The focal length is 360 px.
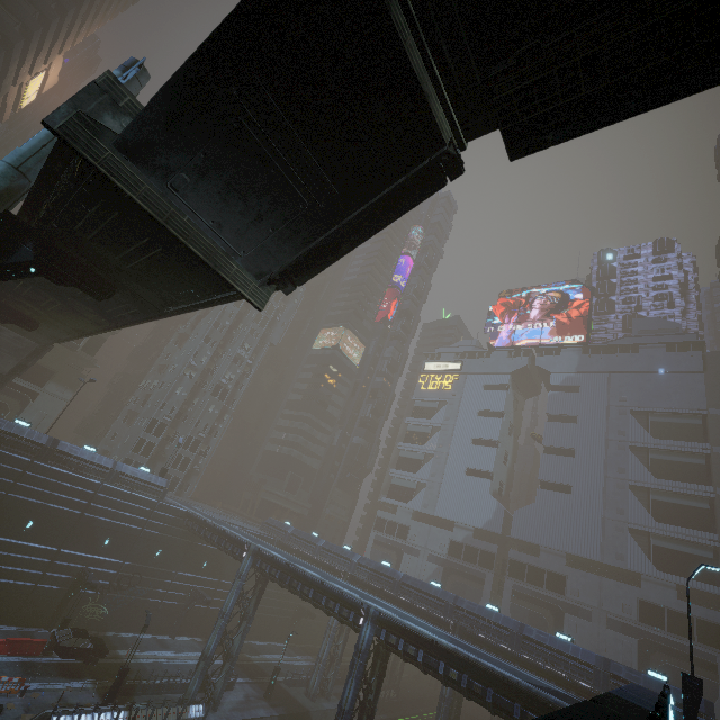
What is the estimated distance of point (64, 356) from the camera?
162 feet

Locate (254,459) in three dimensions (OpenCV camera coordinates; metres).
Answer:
(-21.99, 20.81, 75.25)

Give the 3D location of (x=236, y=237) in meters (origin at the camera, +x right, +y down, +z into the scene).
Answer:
(-3.11, -3.08, 9.09)

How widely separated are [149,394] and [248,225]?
5735cm

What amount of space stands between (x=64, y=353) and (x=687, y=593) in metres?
64.7

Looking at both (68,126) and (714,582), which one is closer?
(68,126)

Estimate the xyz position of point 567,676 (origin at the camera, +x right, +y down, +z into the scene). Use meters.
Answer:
(17.19, 26.23, 29.81)

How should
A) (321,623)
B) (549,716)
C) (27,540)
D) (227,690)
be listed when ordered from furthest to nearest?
1. (321,623)
2. (227,690)
3. (27,540)
4. (549,716)

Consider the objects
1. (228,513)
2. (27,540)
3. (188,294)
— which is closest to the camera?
(188,294)

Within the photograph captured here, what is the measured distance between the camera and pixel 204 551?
138 feet

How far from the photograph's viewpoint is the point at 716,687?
38.7 meters

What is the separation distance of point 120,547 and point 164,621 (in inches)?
408

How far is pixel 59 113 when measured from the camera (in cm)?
678

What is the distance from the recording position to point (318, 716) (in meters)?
35.5

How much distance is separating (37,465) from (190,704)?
23.1m

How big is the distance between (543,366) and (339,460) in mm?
45808

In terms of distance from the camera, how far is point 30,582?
30672 mm

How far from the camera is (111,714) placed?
23156mm

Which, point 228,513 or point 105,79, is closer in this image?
point 105,79

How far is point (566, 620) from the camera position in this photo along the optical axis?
48219 mm

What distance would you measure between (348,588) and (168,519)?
2360cm

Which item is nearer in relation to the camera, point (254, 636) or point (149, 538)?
point (149, 538)

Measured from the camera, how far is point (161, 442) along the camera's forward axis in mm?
53469
